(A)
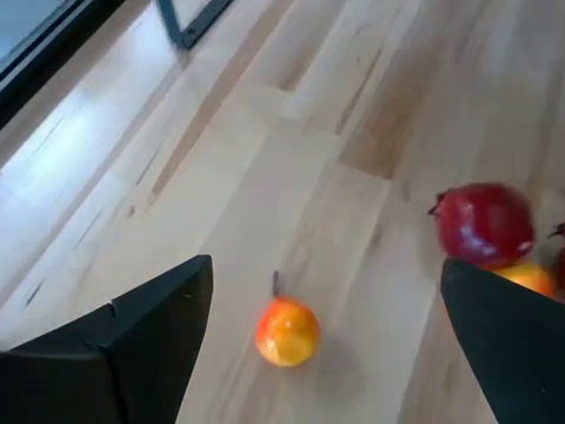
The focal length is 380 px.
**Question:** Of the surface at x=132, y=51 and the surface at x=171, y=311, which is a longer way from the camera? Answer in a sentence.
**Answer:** That would be the surface at x=132, y=51.

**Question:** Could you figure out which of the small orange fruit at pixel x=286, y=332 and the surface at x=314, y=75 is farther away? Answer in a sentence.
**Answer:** The surface at x=314, y=75 is the more distant one.

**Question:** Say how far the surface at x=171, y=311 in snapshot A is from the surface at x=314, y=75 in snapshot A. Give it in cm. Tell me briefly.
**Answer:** About 24.4cm, straight-line.

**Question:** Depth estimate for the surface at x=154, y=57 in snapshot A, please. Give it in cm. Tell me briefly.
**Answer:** Depth: 30.3cm.

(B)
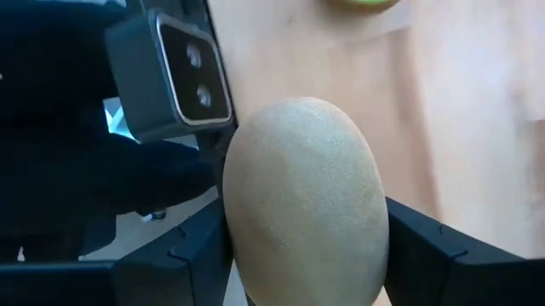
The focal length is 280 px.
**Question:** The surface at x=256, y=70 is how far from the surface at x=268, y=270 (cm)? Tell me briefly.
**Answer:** About 10.3cm apart.

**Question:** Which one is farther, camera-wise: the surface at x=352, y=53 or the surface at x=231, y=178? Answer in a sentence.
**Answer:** The surface at x=352, y=53 is deeper.

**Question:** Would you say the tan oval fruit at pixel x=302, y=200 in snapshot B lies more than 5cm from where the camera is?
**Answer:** Yes.

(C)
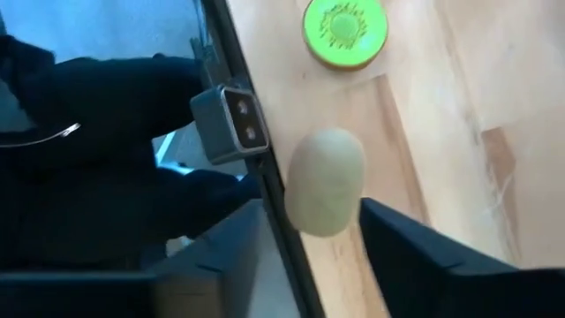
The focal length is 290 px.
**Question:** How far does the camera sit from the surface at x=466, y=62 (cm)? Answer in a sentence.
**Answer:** The depth is 17.8cm.

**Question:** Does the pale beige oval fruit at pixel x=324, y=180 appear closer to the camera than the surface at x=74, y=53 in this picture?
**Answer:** Yes.

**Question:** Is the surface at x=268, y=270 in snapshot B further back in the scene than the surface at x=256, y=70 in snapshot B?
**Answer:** No.

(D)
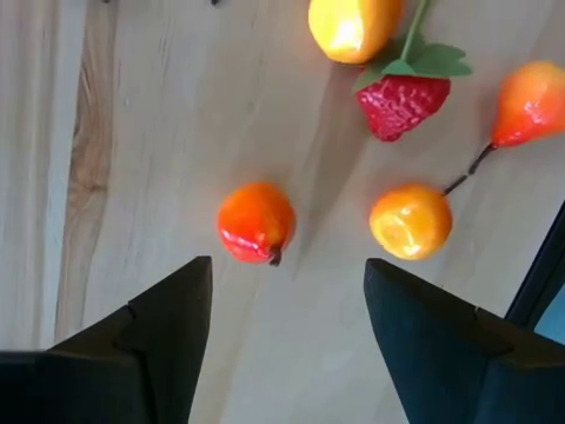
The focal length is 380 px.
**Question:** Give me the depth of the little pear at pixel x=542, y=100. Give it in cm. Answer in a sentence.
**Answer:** The camera is 15.0cm from the little pear at pixel x=542, y=100.

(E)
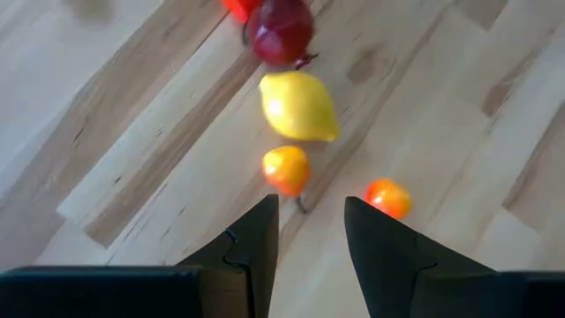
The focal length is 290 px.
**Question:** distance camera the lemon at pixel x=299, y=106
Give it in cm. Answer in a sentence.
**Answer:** Its depth is about 18.4cm.

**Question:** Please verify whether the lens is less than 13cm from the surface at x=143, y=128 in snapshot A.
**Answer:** No.

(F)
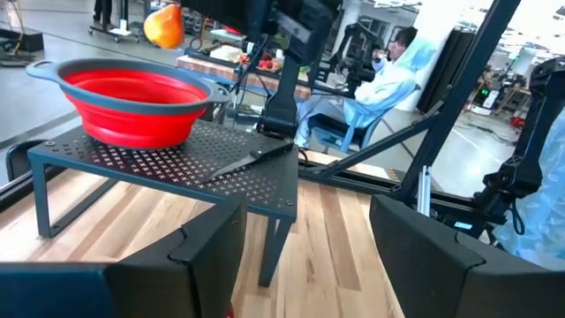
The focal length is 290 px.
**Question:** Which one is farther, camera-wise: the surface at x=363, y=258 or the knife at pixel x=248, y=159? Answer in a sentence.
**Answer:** The surface at x=363, y=258 sits farther back.

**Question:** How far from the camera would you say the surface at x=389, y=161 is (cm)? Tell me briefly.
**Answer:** 335.0cm from the camera.

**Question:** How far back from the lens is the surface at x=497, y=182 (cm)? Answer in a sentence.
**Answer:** Its depth is about 72.5cm.

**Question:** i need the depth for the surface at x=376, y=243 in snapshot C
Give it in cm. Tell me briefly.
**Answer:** Roughly 9.2cm from the viewpoint.

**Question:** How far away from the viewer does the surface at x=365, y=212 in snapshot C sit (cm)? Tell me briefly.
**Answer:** Somewhere near 10.3cm.

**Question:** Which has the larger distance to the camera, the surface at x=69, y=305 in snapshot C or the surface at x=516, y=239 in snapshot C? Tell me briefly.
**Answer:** Probably the surface at x=516, y=239 in snapshot C.

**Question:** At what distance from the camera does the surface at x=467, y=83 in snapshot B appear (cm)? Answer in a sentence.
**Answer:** The depth is 12.4cm.

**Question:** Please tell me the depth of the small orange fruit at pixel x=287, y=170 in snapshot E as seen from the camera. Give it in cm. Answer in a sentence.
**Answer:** It's about 18.7cm away.

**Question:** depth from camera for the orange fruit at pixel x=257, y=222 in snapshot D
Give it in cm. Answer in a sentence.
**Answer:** It's 14.3cm away.

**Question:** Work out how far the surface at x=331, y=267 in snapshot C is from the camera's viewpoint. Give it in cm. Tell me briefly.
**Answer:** Roughly 21.5cm from the viewpoint.

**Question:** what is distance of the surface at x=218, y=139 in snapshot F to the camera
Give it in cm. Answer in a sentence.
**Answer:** It's 46.2cm away.

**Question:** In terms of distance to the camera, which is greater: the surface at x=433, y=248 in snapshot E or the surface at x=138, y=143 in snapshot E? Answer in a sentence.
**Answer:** It's the surface at x=138, y=143 in snapshot E.

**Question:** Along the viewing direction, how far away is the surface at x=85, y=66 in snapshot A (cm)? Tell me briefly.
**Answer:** Looks like 30.4cm.

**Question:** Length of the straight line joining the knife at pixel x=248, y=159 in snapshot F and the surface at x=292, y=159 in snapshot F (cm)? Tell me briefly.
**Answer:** Roughly 8.6cm in a straight line.

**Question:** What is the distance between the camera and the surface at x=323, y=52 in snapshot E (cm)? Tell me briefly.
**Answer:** Around 22.5cm.

